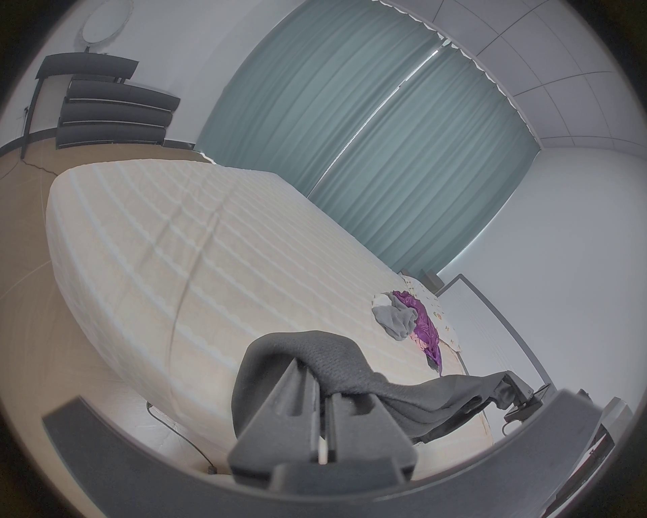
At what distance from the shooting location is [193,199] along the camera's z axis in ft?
1.45

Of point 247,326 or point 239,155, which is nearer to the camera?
point 247,326

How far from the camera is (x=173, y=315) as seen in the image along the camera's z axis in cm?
22.0

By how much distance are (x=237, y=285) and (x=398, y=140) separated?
1.80 meters

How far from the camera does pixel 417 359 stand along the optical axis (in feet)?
2.05

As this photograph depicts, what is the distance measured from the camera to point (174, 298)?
0.24 m

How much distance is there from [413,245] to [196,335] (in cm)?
196.1

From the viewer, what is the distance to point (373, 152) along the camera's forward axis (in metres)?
1.46

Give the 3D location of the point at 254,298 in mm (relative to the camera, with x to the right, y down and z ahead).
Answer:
(-151, 87, 364)

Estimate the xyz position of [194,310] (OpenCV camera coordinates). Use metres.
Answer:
(-0.222, 0.089, 0.253)

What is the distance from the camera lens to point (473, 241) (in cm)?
158.0

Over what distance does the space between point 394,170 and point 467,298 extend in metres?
1.35

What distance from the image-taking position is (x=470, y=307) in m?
1.16

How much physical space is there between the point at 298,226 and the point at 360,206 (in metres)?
1.06

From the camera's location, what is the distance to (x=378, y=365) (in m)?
0.46

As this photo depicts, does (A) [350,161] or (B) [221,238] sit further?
(A) [350,161]

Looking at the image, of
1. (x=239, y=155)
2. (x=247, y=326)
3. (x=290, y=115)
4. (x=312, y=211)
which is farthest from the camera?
(x=239, y=155)

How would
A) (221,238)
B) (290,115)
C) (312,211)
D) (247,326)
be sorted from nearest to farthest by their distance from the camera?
(247,326)
(221,238)
(312,211)
(290,115)

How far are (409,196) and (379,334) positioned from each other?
58.02 inches

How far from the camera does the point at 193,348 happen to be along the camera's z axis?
0.21 m

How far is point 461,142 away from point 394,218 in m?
1.09

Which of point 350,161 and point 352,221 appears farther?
point 352,221

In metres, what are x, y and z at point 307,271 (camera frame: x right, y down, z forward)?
(-0.052, 0.045, 0.590)
